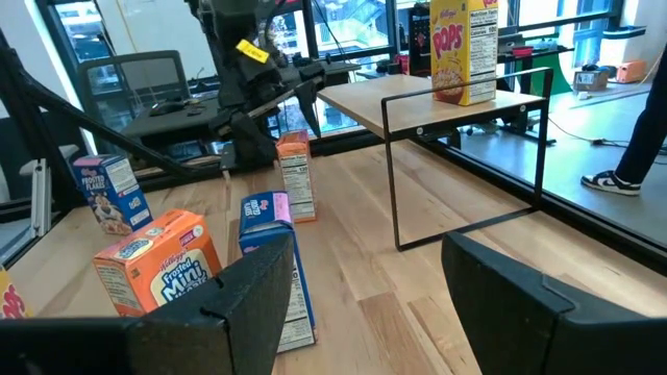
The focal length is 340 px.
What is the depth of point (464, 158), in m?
0.61
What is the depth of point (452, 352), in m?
0.28
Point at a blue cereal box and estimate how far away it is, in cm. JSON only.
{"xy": [109, 188], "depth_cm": 49.8}
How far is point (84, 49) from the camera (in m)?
3.05
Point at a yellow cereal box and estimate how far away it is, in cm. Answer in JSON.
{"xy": [15, 310], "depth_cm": 27.5}
